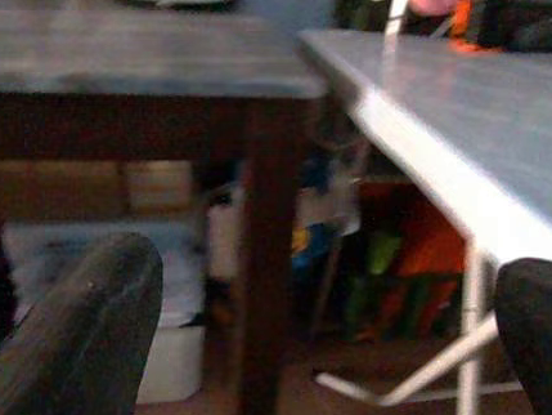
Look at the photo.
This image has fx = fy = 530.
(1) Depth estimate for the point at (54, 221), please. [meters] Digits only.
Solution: 1.050
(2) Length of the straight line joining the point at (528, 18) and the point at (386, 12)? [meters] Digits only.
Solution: 0.228
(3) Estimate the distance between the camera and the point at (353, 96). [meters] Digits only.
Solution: 0.575
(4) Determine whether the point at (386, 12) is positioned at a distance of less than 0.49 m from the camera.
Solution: no
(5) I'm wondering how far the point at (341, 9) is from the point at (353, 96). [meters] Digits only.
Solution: 0.591
